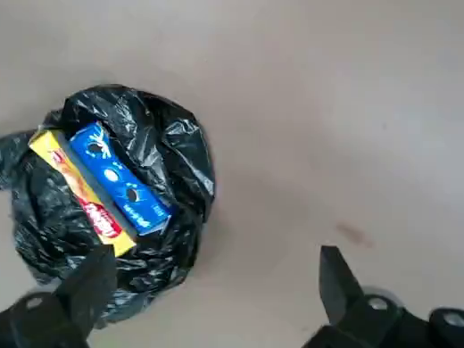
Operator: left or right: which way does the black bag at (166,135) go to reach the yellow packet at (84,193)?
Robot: left
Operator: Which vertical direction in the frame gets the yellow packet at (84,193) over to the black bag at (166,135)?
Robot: up
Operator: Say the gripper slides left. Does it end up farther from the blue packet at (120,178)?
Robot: nope
